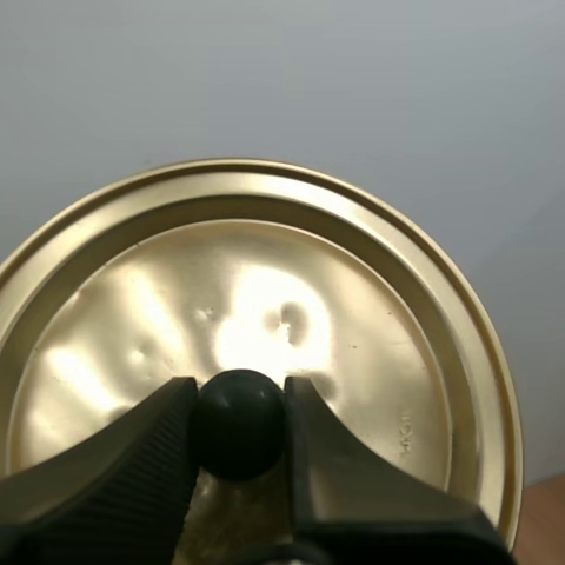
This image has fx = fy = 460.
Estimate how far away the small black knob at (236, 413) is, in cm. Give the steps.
Real size ≈ 2.8 cm
Opposite edges: (236, 370), (236, 480)
Size in the image = 480 − 370 = 110 px
Distance = focal length × real size ÷ size in the image = 460 × 2.8 ÷ 110 = 11.7 cm
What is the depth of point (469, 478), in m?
0.14
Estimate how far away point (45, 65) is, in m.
0.30
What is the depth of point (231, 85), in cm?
35.1
